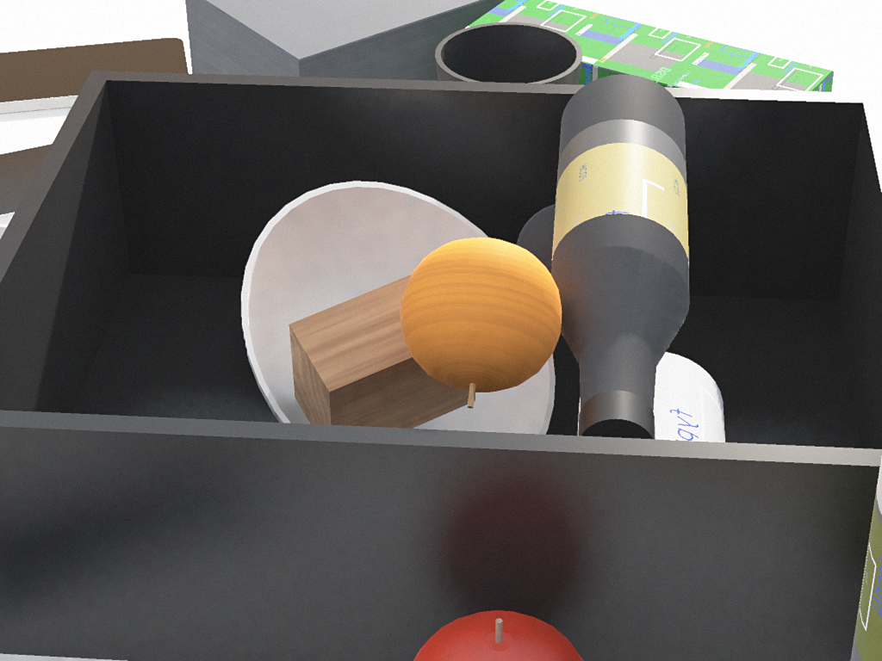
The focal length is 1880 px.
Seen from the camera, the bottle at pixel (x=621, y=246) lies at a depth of 78.9 cm.
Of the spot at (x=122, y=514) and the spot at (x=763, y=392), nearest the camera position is the spot at (x=122, y=514).
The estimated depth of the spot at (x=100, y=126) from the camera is 94.9 cm.
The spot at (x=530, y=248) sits 90.2 cm from the camera.
